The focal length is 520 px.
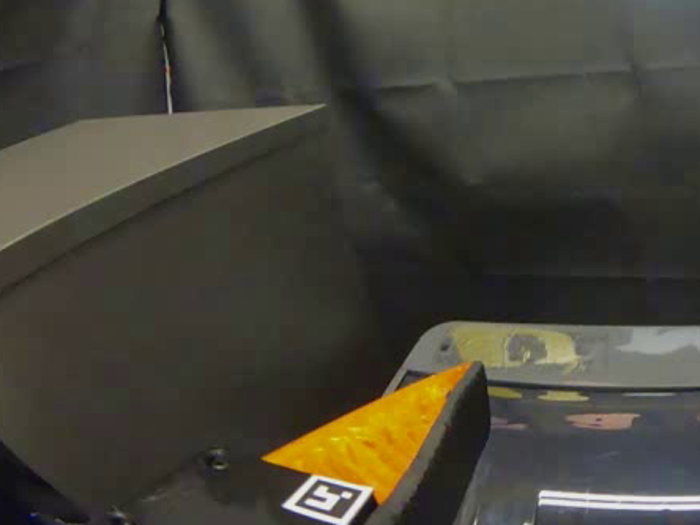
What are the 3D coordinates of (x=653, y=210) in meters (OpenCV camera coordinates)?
(0.483, -0.090, 0.720)

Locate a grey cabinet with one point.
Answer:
(120, 242)

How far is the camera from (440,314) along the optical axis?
40.65 inches

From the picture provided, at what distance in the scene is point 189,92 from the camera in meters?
0.97

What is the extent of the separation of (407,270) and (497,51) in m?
0.50

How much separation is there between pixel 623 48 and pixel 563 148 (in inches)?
8.34

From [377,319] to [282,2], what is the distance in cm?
76.8

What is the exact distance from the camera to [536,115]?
2.467 feet

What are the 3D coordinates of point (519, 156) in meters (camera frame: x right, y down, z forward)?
(0.274, -0.199, 0.795)

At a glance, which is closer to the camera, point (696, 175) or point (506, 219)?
point (696, 175)

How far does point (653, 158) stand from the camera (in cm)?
68.1

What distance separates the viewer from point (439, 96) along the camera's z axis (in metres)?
0.82

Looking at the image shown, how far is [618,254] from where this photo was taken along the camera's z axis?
2.592ft

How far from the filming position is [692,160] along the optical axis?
648mm

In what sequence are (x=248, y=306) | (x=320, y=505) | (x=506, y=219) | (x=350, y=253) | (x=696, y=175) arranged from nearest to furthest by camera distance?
(x=320, y=505) < (x=248, y=306) < (x=350, y=253) < (x=696, y=175) < (x=506, y=219)

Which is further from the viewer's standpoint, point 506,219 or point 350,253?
point 506,219

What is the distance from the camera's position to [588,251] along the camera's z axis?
81.5 centimetres

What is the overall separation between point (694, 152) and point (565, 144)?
0.21 meters
